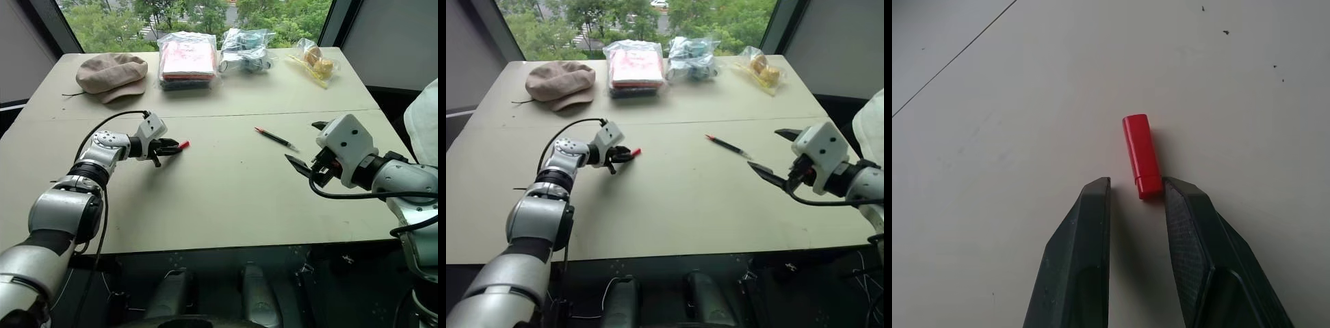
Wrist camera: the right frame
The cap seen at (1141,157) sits 9.8 cm from the camera.
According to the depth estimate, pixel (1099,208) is 7.2 cm from the camera.
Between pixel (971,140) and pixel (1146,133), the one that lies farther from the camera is pixel (971,140).
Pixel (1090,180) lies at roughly 10.6 cm from the camera.
